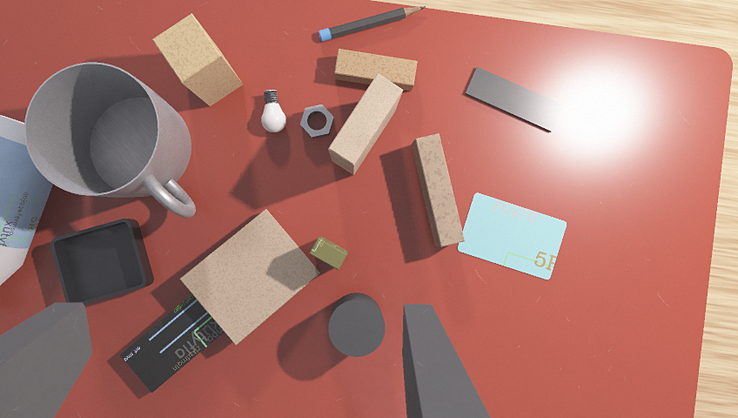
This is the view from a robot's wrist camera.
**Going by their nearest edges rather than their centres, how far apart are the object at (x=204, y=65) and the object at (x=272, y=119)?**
0.8 in.

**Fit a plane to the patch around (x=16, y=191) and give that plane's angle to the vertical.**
51°.

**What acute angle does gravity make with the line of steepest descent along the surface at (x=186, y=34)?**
90°.

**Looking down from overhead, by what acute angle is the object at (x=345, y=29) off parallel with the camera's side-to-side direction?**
16°.

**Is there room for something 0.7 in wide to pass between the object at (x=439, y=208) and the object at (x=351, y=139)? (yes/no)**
Yes.

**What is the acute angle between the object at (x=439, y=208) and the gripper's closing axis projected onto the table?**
76°.

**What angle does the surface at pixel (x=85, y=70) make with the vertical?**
1°.

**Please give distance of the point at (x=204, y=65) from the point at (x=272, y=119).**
3.4 in.

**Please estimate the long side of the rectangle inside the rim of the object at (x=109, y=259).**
2.5 in.

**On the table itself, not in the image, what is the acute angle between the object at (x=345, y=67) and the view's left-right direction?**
9°.

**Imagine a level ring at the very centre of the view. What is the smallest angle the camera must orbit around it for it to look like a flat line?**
88°.

